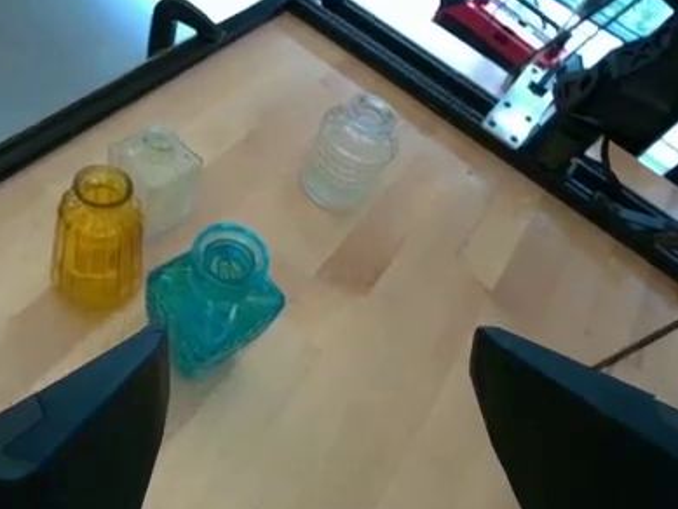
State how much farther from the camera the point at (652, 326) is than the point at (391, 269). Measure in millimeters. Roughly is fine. 94 millimeters.
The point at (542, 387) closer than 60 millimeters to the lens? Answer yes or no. No.
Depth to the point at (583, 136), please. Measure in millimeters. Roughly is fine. 653 millimeters.
